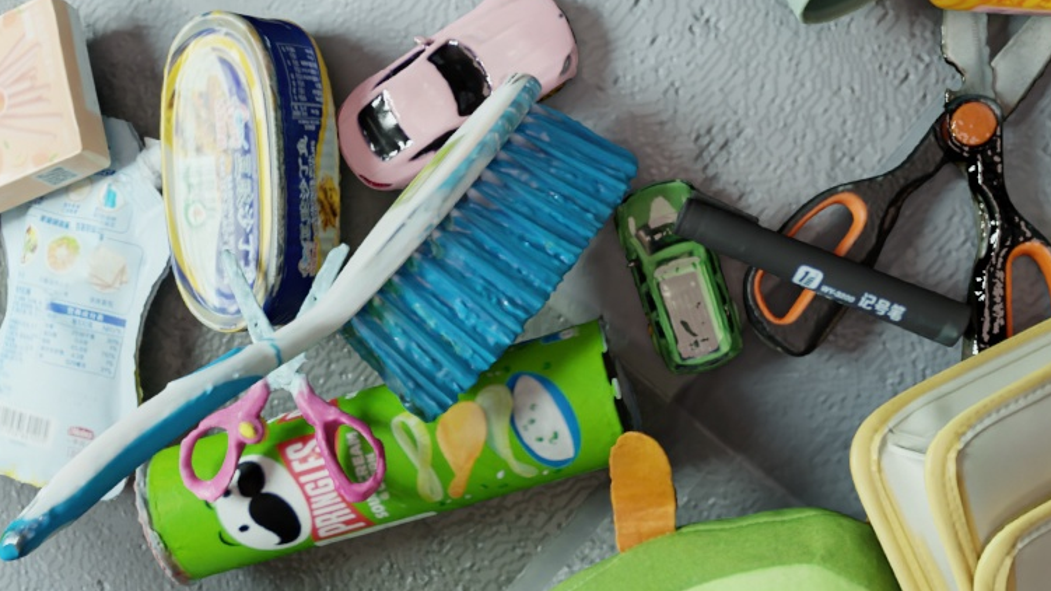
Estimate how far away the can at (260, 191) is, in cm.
61.2
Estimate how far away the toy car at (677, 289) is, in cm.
59.3
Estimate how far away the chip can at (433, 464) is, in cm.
61.4
